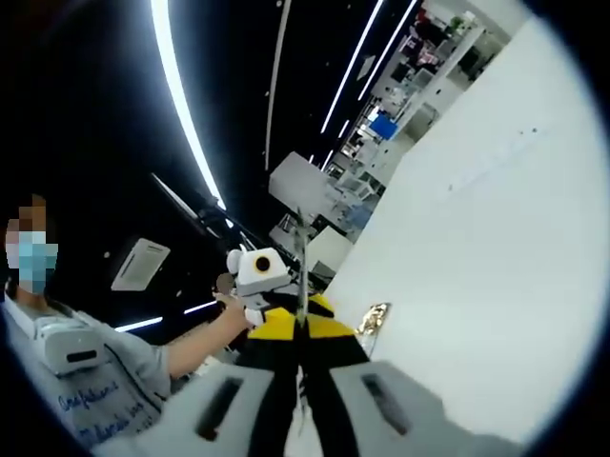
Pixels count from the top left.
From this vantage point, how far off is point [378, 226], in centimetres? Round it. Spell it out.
sixty-five centimetres
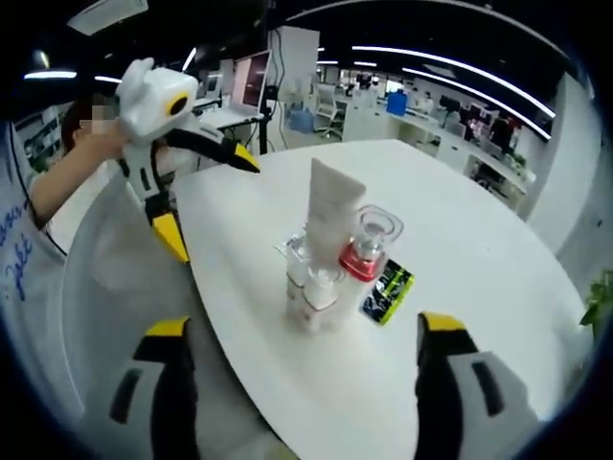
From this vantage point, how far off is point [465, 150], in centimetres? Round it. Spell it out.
one hundred fifty-four centimetres
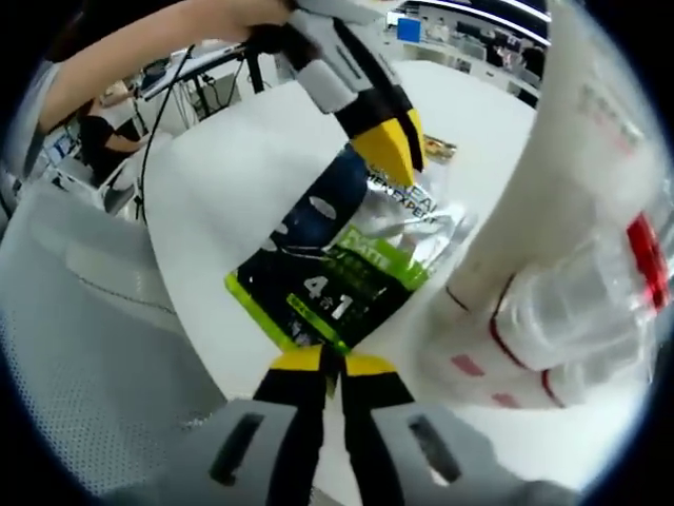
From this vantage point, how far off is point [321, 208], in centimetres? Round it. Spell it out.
seventeen centimetres
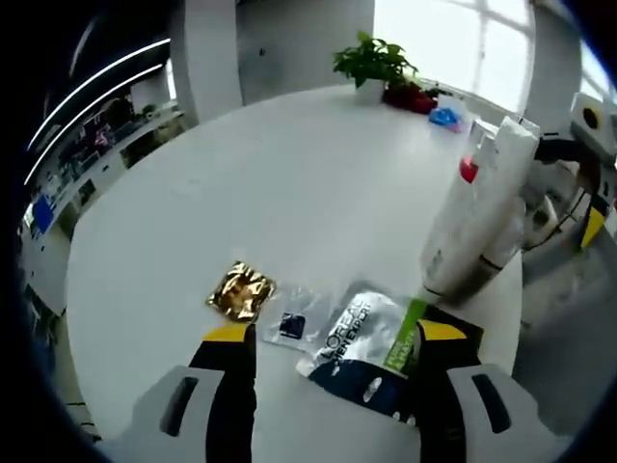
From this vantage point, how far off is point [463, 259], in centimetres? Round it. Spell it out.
twelve centimetres
